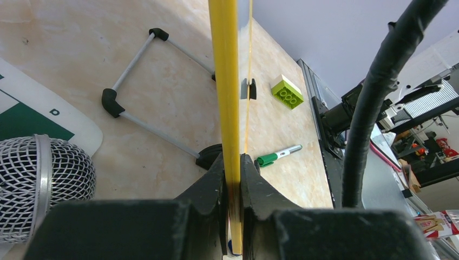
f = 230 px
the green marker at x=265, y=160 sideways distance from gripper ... 4.2 centimetres to the right
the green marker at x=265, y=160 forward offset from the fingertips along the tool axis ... 8.6 centimetres
